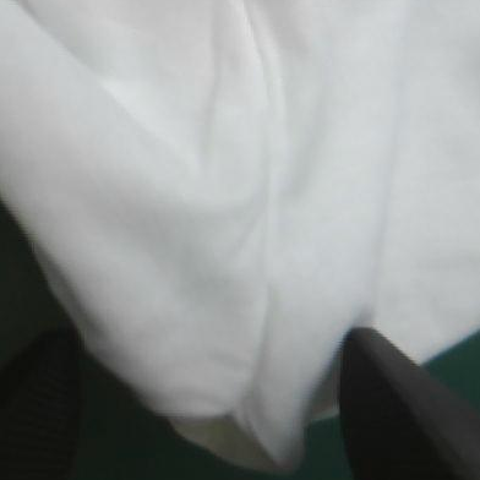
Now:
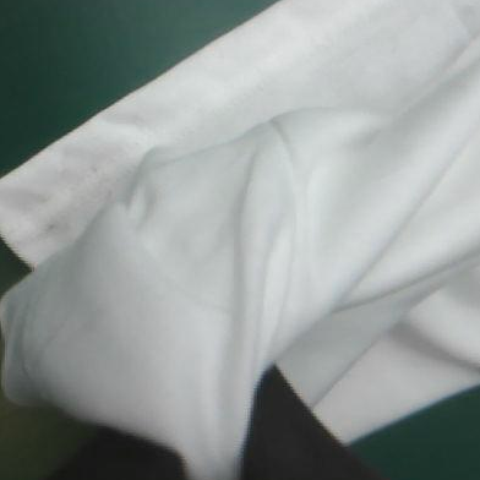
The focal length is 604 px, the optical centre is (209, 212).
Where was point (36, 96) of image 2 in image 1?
out of view
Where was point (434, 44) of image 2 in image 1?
out of view
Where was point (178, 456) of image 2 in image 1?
on the gripper
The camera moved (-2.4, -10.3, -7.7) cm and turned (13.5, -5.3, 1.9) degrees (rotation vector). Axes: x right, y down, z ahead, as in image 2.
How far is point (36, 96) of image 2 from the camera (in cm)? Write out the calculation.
Same point in image 1: out of view, so can't triangulate
Depth ≈ 19.6 cm
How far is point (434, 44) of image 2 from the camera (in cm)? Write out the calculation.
Same point in image 1: out of view, so can't triangulate
Depth ≈ 19.8 cm
